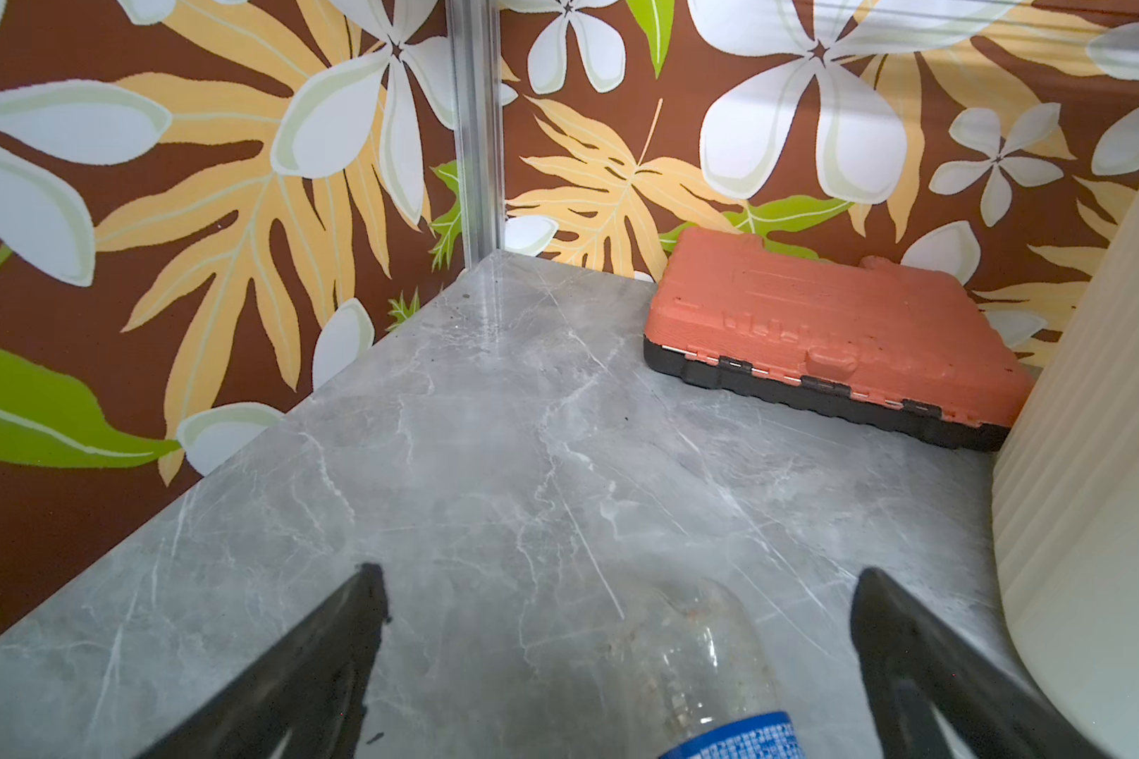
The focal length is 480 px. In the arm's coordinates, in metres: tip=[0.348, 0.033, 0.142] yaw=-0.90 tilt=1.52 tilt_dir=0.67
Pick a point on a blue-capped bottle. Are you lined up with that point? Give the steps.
Blue-capped bottle: pixel (696, 683)
Going straight down, the gripper lands: below the image
Gap right in the image ≈ 0.050 m
Gap up in the image ≈ 0.051 m
Image right, in the arm's axes = (cos(yaw), sin(yaw)) = (cos(-0.90), sin(-0.90)) = (0.622, -0.783)
Image up, in the arm's axes = (-sin(yaw), cos(yaw)) = (0.783, 0.622)
Move = gap right × image right + gap up × image up = 0.050 × (0.622, -0.783) + 0.051 × (0.783, 0.622) = (0.071, -0.007) m
Target = tip + move = (0.348, 0.033) + (0.071, -0.007) = (0.419, 0.026) m
Length of the move = √(0.071² + (-0.007)²) = 0.071 m
Lined up (within 0.02 m)? 0.071 ≥ 0.02, so no
